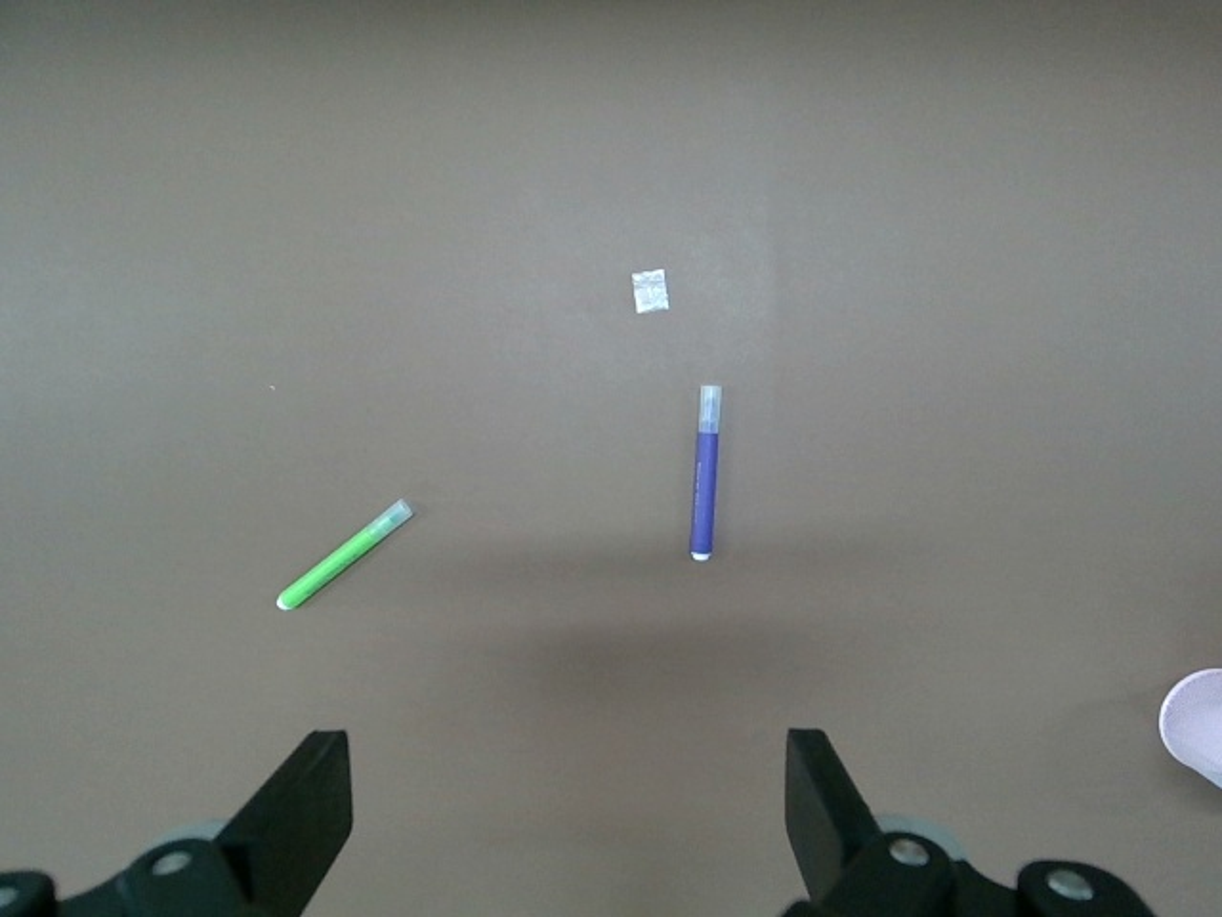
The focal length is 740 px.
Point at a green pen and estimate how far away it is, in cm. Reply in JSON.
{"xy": [363, 543], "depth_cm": 57.8}
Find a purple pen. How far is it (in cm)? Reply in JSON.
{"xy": [711, 392], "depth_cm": 55.6}
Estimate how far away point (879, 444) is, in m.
0.55
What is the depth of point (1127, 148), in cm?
51.9
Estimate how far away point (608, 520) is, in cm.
57.0
